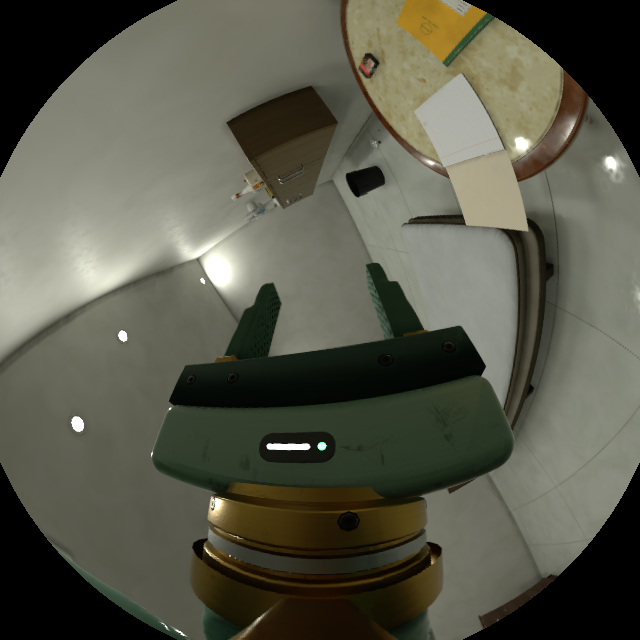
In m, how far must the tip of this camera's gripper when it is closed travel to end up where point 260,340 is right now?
0.063

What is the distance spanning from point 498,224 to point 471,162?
0.134 m

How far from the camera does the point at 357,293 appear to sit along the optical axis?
3.597 metres

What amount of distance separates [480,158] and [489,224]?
14.1 centimetres

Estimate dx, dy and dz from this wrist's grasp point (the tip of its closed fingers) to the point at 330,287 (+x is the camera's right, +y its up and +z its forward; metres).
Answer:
(0.176, 0.520, 3.363)

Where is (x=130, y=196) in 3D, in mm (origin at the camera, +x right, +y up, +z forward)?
(-824, 537, 536)

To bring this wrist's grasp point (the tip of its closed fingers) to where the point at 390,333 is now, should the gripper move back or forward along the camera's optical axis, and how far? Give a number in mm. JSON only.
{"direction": "back", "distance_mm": 63}

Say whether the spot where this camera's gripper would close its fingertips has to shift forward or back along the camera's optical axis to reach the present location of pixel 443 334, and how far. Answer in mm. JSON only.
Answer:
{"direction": "back", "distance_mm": 90}

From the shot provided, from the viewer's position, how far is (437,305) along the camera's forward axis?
1049 millimetres

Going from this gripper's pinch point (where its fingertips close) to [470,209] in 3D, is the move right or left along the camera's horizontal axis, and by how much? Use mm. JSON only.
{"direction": "right", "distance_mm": 332}

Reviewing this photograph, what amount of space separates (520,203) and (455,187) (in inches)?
6.93

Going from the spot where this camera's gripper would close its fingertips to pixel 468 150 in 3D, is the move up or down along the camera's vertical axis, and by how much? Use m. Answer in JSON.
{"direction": "up", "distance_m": 0.291}

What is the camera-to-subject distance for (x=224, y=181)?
3.554 feet

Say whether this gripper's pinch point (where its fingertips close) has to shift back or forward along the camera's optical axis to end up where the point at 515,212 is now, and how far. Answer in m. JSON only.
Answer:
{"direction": "forward", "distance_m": 0.073}

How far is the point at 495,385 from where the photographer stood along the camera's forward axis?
70.4 cm

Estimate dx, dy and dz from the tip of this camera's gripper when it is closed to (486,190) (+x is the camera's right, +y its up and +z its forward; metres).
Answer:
(0.320, 0.224, 0.111)

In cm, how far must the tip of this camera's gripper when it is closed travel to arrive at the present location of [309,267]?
330.7

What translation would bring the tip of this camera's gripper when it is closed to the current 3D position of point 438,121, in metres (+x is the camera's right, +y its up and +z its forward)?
(0.237, 0.372, 0.088)

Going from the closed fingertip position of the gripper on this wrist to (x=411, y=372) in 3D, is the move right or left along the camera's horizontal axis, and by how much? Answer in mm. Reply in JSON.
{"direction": "right", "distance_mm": 24}

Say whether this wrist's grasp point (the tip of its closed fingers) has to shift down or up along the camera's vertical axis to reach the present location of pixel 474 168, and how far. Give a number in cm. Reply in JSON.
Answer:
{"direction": "up", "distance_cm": 26.7}
